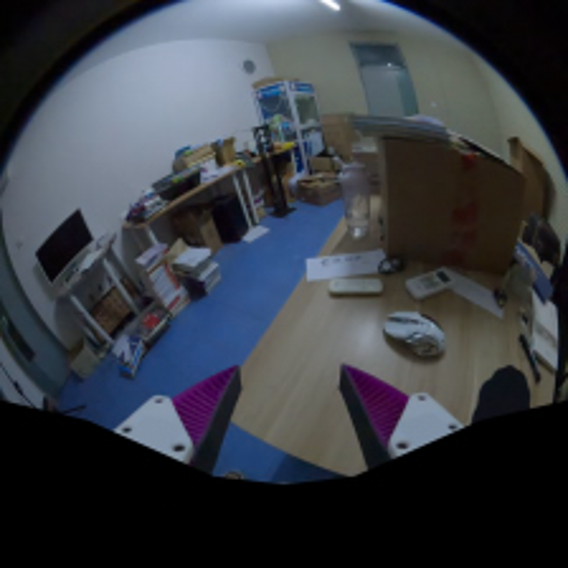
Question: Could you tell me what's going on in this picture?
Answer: A fisheye view from an open gripper shows a cluttered office with a blue floor, a wooden desk holding a cardboard box and small items, and more desks and shelves along the walls.

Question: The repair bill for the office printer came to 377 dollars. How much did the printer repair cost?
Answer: 377 dollars

Question: Estimate depth: the spot @ 447,193.
Answer: 0.35 m.

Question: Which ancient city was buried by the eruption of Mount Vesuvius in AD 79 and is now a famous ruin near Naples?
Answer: Pompeii

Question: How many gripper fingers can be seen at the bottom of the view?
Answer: Two

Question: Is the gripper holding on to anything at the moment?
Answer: No, it's empty

